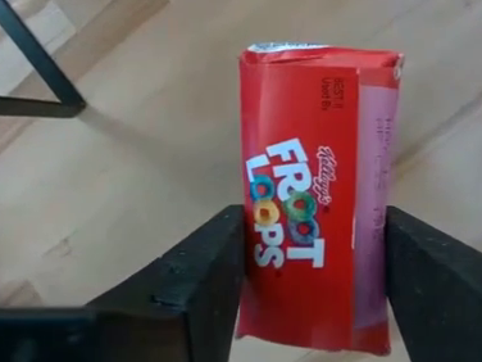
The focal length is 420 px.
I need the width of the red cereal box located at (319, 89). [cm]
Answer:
Around 3.2 cm, I'd say.
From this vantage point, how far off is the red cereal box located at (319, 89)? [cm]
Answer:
9.2 cm.
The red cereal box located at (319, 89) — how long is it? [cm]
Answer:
About 6.9 cm.
